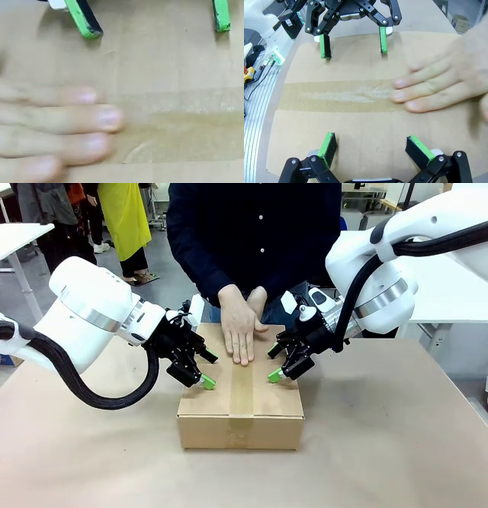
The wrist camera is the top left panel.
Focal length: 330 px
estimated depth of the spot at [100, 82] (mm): 207
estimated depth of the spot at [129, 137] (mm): 180
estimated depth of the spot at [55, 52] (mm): 236
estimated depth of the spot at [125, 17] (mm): 237
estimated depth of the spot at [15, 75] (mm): 233
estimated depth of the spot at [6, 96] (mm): 194
